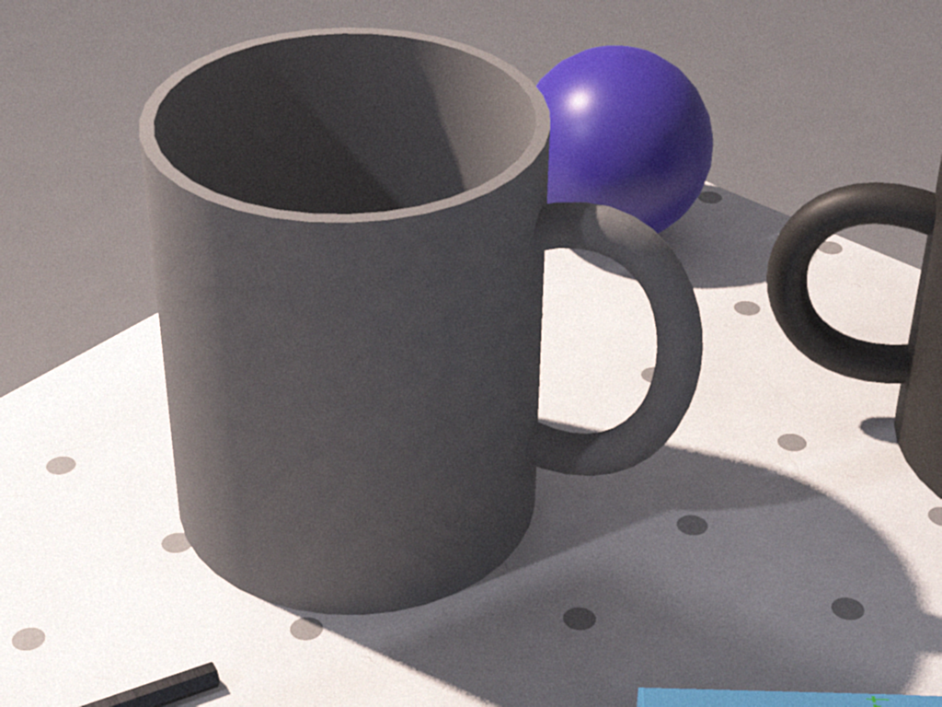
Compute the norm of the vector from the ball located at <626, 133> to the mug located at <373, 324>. 15.9 centimeters
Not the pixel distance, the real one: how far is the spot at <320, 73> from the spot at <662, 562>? 13.8 centimeters
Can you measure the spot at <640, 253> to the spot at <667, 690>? 8.9 centimeters
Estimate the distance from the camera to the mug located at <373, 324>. 36.7 centimeters
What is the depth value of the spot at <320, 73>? 42.5 centimeters
